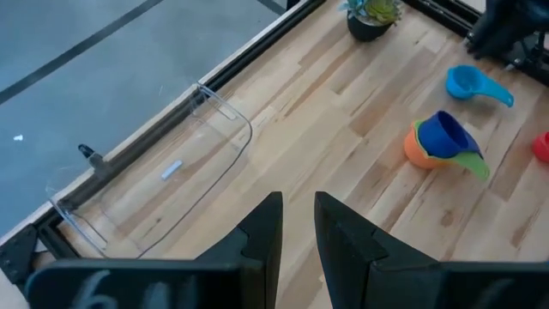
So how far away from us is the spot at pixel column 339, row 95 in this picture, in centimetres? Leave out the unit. 56
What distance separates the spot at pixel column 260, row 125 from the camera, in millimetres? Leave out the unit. 526
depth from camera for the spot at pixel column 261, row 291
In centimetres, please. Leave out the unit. 5
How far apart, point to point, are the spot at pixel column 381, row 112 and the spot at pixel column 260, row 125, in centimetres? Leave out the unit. 24
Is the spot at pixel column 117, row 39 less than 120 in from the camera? yes
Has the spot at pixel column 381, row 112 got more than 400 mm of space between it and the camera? yes
